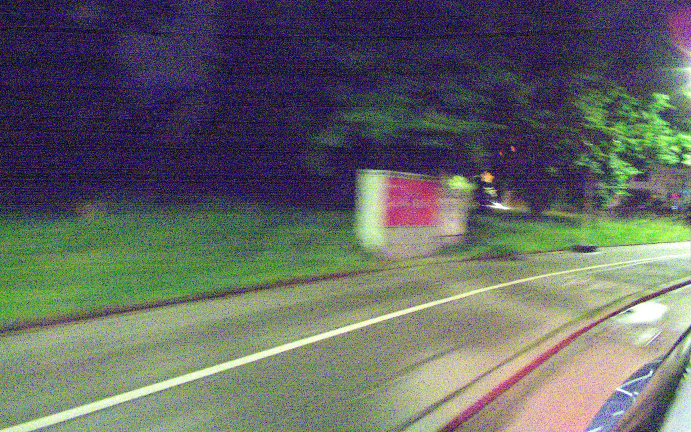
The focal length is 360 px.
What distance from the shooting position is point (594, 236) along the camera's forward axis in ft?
44.4

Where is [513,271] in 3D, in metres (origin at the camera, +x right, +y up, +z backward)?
(3.60, -1.19, -7.48)

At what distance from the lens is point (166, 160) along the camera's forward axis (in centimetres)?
1655

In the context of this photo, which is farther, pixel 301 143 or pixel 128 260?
pixel 301 143

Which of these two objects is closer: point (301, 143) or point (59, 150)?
point (301, 143)

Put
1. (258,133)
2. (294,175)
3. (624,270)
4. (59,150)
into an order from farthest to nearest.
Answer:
(294,175) → (258,133) → (59,150) → (624,270)

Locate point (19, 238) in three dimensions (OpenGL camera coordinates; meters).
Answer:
(-4.40, -0.35, -4.89)

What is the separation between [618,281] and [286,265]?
6.44 m

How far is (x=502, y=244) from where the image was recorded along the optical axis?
33.7 ft

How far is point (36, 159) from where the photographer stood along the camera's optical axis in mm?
11166

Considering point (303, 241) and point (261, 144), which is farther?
point (261, 144)

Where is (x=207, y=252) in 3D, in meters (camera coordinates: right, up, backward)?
(-2.17, -0.64, -5.83)

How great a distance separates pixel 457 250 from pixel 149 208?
23.6ft

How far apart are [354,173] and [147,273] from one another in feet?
65.0

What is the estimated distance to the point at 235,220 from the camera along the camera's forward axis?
7.48 meters

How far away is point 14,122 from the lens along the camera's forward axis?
13653 mm

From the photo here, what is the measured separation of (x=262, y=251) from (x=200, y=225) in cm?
130

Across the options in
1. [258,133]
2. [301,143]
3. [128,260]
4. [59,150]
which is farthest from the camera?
[258,133]

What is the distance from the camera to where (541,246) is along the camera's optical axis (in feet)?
35.7

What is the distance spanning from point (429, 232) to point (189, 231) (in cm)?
540

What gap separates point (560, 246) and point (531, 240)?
0.96m

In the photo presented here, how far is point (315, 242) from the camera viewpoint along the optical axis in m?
7.28

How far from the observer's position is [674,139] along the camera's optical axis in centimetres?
1967
